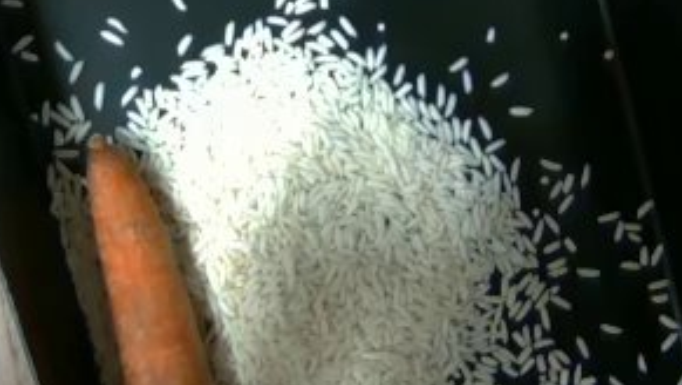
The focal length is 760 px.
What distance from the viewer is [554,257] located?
228 mm

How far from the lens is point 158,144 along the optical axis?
203mm

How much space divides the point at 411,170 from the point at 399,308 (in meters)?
0.039

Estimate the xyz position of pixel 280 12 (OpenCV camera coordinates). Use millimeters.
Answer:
(-17, -49, 209)

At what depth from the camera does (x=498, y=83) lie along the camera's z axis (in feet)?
0.732

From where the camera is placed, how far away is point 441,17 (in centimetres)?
21.9

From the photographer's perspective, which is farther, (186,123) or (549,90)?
(549,90)

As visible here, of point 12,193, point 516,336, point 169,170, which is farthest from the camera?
point 516,336

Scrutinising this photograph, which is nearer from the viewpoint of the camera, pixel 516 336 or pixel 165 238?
pixel 165 238

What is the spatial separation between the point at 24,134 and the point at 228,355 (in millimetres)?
81

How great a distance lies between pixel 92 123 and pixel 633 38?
0.500 ft

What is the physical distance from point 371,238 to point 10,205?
9.6 centimetres

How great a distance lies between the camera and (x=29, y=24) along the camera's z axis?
19.6cm

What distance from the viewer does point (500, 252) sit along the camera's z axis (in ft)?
0.734

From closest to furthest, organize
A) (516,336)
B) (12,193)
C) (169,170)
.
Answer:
1. (12,193)
2. (169,170)
3. (516,336)

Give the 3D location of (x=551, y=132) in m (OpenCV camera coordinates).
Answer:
(0.060, -0.017, 0.227)

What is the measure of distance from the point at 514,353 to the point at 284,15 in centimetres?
11.7

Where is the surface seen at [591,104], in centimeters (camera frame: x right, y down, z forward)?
(7.2, -2.5, 23.0)

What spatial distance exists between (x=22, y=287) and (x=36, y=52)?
0.064 m

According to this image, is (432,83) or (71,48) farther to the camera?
(432,83)

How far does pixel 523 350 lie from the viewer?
8.91 inches

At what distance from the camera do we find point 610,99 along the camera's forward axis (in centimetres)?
23.1

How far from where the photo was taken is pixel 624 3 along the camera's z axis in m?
0.223
